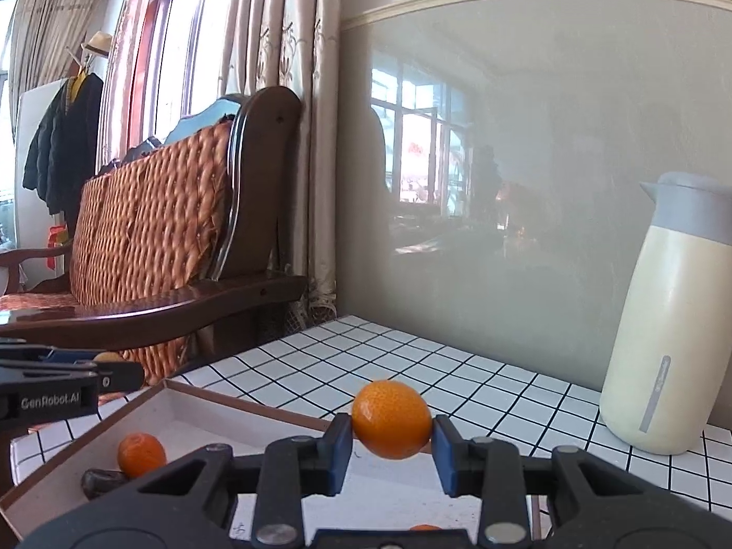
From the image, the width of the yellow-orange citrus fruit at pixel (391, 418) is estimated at 3.2 centimeters.
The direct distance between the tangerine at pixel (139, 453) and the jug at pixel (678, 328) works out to 46.9 centimeters.
